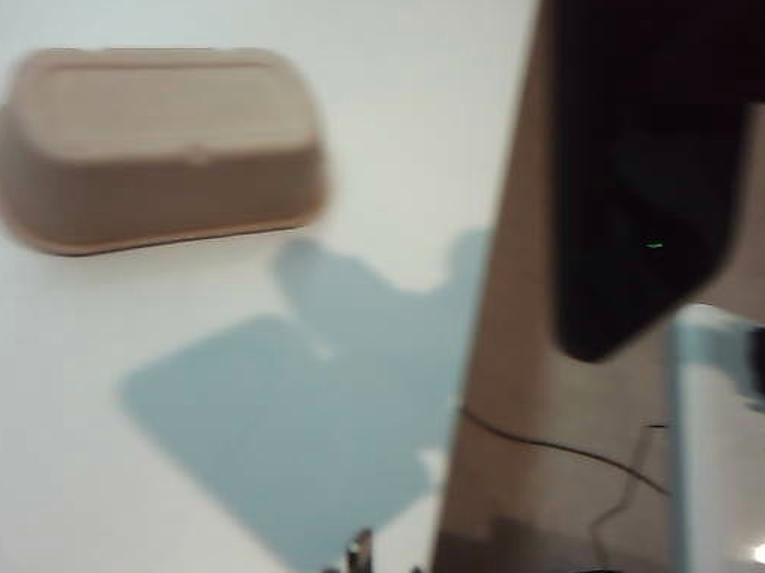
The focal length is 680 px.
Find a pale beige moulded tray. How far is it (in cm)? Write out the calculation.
Pixel: (117, 148)
Edges: (153, 50), (153, 242)
Apparent size = 242 - 50 = 192 px
Real size ≈ 10.6 cm
Depth = focal length × real size / apparent size = 680 × 10.6 / 192 = 37.5 cm
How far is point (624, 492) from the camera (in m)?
1.35
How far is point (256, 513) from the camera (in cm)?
33.1
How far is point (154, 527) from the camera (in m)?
0.31
